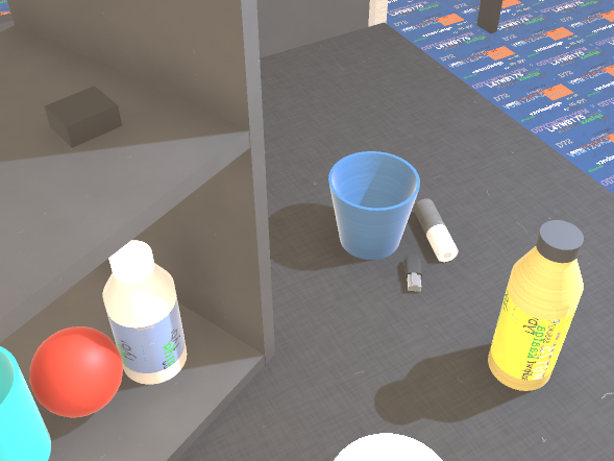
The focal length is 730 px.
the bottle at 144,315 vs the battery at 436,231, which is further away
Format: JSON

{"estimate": "battery"}

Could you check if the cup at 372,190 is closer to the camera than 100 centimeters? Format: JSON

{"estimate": true}

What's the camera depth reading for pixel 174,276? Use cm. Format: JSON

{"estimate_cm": 62}

